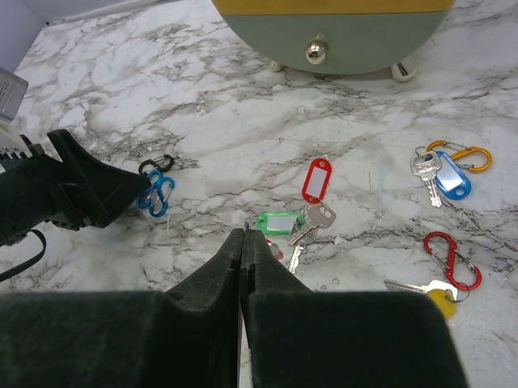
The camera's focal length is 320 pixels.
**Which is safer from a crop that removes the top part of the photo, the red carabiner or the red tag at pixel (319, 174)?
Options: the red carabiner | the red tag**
the red carabiner

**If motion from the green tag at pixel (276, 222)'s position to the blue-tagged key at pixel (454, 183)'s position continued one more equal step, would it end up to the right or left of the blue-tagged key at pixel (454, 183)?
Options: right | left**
right

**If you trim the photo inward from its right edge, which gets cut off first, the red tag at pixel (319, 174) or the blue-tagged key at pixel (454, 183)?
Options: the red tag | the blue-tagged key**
the blue-tagged key

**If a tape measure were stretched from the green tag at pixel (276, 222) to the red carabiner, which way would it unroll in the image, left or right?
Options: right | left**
right

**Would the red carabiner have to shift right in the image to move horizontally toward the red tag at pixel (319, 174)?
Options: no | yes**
no

